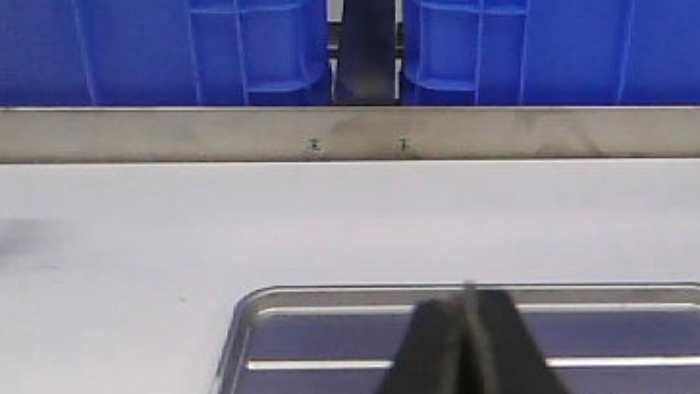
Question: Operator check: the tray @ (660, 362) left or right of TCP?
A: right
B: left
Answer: A

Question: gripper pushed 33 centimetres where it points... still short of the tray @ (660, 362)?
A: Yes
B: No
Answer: B

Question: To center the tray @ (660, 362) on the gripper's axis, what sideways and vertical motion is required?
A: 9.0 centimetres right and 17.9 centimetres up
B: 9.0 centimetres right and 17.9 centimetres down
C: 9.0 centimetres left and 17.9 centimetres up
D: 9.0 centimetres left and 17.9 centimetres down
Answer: B

